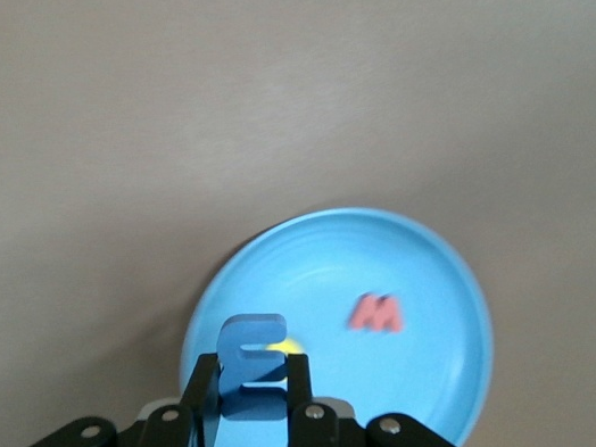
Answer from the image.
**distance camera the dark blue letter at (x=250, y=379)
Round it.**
15 cm.

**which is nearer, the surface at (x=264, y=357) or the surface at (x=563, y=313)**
The surface at (x=264, y=357).

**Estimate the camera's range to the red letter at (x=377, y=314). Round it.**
29 cm.

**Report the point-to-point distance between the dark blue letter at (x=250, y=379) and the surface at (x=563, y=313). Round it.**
28 cm.

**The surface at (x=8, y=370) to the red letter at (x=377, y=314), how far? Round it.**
23 cm.

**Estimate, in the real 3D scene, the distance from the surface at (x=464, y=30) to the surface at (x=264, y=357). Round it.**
26 cm.

